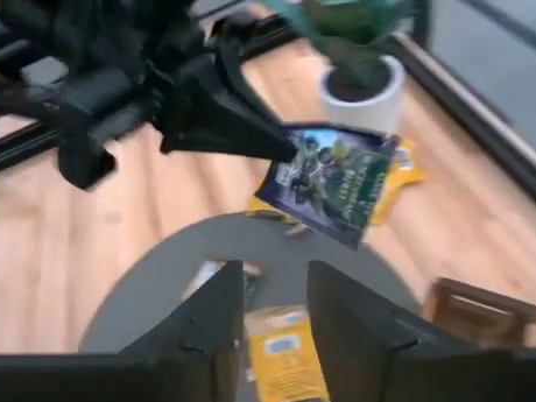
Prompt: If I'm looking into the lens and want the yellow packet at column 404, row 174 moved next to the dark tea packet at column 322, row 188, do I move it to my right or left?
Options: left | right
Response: right

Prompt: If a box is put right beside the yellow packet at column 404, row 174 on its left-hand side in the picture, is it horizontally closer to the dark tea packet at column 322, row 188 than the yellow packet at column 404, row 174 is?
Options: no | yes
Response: yes

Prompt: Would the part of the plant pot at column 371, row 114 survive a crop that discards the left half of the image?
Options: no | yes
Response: yes

